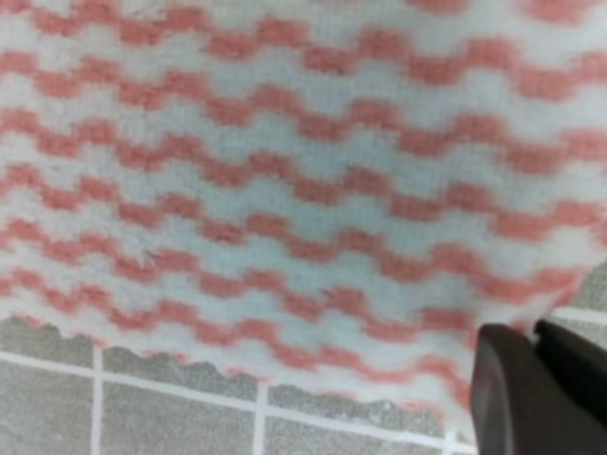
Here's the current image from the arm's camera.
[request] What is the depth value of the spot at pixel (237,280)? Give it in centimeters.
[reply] 14.4 cm
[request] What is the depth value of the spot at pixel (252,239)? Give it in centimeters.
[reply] 14.0 cm
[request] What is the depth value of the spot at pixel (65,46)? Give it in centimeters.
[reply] 13.9 cm
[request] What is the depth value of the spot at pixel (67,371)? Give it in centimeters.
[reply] 16.5 cm
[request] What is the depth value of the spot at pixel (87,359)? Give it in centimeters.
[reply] 16.2 cm
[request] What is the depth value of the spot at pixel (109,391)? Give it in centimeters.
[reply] 16.3 cm
